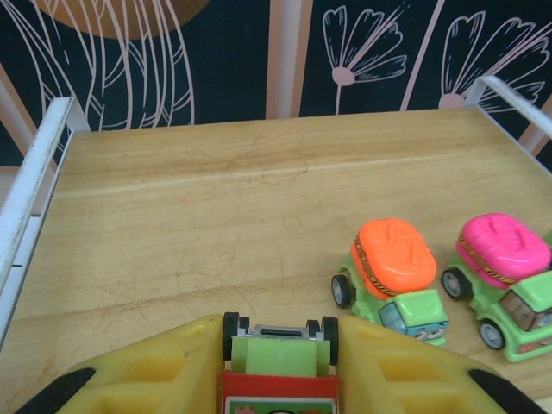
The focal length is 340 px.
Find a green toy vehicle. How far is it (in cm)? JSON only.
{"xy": [279, 359], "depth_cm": 8.0}
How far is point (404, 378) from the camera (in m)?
0.072
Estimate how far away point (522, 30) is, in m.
0.363
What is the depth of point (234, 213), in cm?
17.7
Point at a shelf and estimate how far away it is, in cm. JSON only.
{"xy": [215, 215], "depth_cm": 17.5}
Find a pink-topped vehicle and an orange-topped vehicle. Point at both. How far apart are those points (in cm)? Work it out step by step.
Pink-topped vehicle: pixel (504, 275), depth ≈ 12.6 cm
Orange-topped vehicle: pixel (392, 272), depth ≈ 11.9 cm
Offset across the image ≈ 4.5 cm
Depth offset = 12.6 − 11.9 = 0.7 cm
Straight-line distance = √(offset across the image² + depth offset²) = √(4.5² + 0.7²) = 4.6 cm
